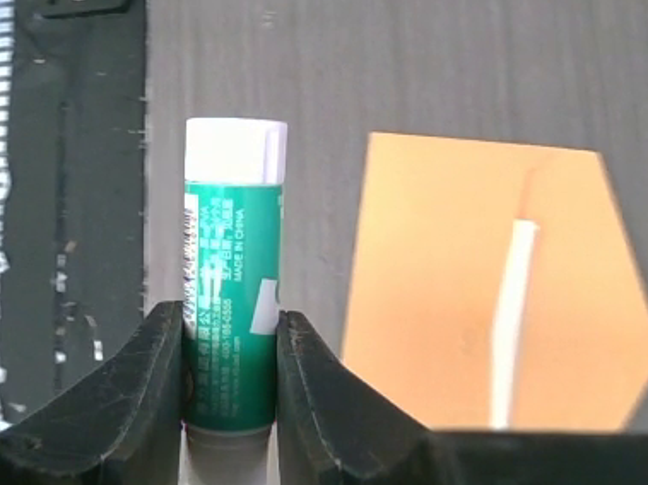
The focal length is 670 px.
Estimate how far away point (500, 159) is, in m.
0.389
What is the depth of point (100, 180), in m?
0.446
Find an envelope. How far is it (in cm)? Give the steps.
Position in the image: (496, 287)
Opposite edges: (350, 276), (647, 299)
Size in the image = √((647 − 350)² + (299 − 276)²) = 298 px
Real size ≈ 16.2 cm
Distance from the camera = focal length × real size / size in the image = 670 × 16.2 / 298 = 36.4 cm
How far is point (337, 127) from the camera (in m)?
0.414
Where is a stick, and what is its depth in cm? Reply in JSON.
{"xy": [235, 287], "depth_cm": 12.4}
